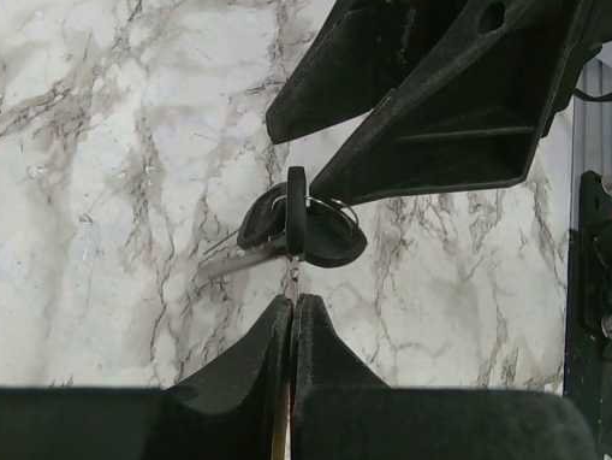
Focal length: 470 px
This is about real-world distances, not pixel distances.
<question>Measure how far pixel (x=78, y=182) and pixel (x=552, y=240) are from each other.</question>
<answer>17.4 inches</answer>
<question>Estimate how far from the lens pixel (x=375, y=128) is.</question>
<answer>6.2 inches</answer>
<question>How long would a straight line from pixel (x=467, y=129) to pixel (x=375, y=128) be?</question>
<answer>1.3 inches</answer>
